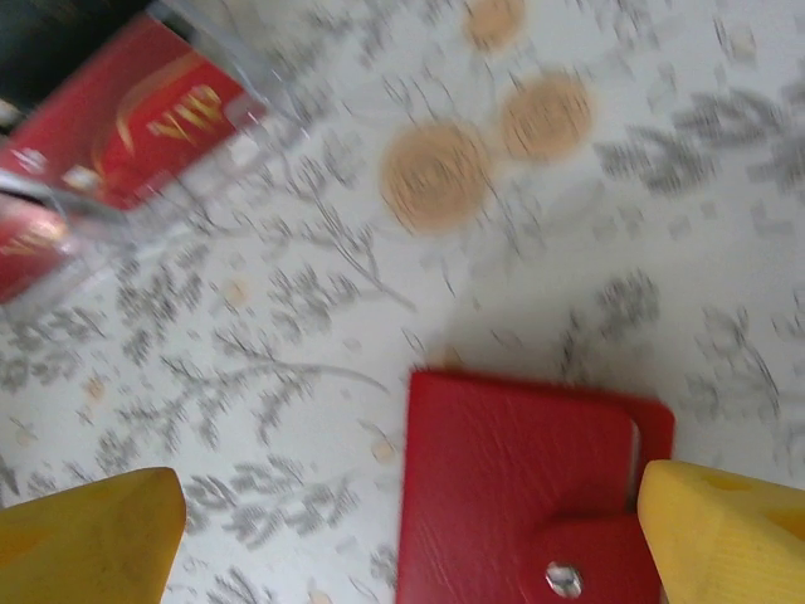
Question: Determine whether the wallet seen at (523, 472) is within 3 cm of the end-effector fingertips. (Y/N)
Answer: N

Question: how far till the fingertips are even with the small metal snap stud seen at (562, 578)
I need it in cm. Digits only.
Answer: 2.7

Question: Which way should the end effector shift to line up with the small metal snap stud seen at (562, 578), left or right?
Answer: right

